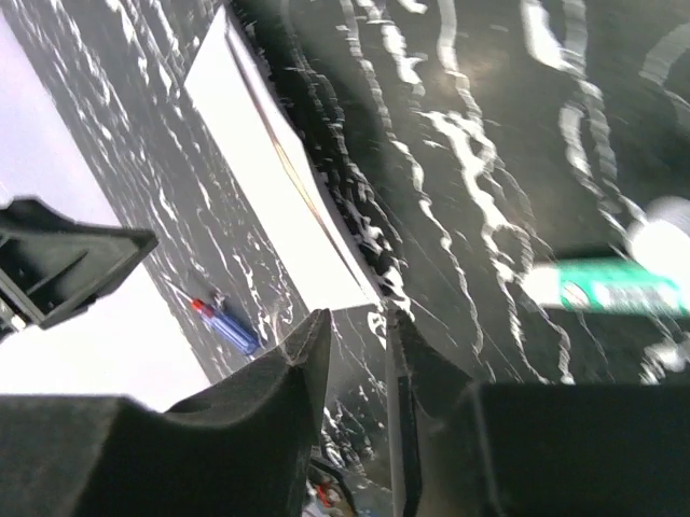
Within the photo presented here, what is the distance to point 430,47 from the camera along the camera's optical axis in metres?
0.21

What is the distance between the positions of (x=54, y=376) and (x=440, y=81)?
2.583 feet

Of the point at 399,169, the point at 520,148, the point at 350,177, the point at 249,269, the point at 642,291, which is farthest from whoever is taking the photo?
the point at 249,269

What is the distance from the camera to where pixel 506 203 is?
8.46 inches

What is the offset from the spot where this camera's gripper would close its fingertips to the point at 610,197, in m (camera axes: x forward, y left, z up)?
(0.028, -0.102, 0.043)

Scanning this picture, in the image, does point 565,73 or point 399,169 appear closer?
point 565,73

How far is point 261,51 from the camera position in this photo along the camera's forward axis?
0.992 ft

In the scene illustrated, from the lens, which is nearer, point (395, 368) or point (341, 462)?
point (395, 368)

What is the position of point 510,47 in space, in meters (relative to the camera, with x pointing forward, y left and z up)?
(0.181, -0.066, 0.084)

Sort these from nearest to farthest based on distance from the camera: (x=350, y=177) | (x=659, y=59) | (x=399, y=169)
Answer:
(x=659, y=59), (x=399, y=169), (x=350, y=177)

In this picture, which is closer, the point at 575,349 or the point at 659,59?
the point at 659,59

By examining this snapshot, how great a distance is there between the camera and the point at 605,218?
18.2 centimetres

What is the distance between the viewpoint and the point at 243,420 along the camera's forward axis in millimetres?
58

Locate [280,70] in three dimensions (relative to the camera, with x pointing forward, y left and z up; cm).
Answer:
(29.6, 4.0, 11.7)

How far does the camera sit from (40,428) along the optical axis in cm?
3.3

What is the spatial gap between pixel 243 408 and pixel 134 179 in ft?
2.02

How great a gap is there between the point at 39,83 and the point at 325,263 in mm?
693

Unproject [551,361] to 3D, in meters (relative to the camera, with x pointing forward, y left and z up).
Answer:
(0.237, -0.109, -0.054)

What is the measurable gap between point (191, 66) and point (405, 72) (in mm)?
223

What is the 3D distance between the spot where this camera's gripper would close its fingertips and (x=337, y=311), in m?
0.23

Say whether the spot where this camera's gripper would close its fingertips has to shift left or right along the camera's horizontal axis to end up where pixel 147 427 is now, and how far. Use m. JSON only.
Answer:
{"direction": "left", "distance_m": 0.020}

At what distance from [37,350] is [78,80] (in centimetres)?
41.7

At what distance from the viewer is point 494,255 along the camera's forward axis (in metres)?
0.23

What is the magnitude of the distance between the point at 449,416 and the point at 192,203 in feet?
1.66

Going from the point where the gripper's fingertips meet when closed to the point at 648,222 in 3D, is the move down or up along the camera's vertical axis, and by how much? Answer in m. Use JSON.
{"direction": "up", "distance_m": 0.032}

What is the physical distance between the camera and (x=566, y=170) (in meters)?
0.19

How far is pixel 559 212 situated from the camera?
7.75 inches
